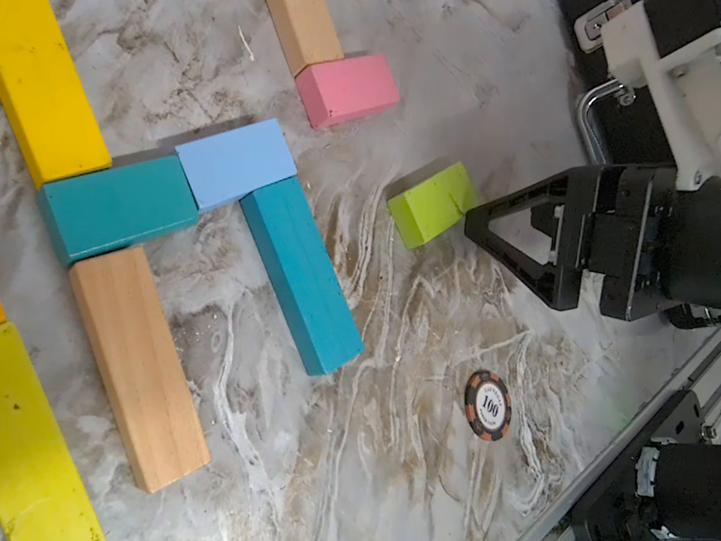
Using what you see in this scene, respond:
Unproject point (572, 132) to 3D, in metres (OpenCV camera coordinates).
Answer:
(0.165, -0.103, 0.491)

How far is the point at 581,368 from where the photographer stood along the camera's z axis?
1.416ft

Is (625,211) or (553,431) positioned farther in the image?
(553,431)

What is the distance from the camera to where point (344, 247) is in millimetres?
305

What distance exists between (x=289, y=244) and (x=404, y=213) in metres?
0.09

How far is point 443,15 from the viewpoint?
40.8cm

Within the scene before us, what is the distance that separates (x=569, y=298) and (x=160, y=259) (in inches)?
8.10

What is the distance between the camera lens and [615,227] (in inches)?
11.17

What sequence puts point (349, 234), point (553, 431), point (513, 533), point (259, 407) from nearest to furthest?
point (259, 407)
point (349, 234)
point (513, 533)
point (553, 431)

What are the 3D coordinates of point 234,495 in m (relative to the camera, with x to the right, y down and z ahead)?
(-0.057, 0.095, 0.234)

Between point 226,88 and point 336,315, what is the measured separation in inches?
4.80

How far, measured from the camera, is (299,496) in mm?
256

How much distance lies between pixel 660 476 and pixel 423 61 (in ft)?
1.03

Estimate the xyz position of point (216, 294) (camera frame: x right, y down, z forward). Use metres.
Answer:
(-0.069, 0.011, 0.247)

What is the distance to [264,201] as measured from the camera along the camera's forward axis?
259 mm

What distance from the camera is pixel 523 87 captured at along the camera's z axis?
1.496 feet

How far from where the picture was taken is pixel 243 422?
0.801 ft

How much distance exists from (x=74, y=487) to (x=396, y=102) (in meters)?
0.26

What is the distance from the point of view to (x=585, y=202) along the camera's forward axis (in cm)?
28.4

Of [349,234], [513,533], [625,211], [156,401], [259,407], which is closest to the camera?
[156,401]

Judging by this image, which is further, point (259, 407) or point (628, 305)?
point (628, 305)

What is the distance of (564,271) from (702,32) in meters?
0.12
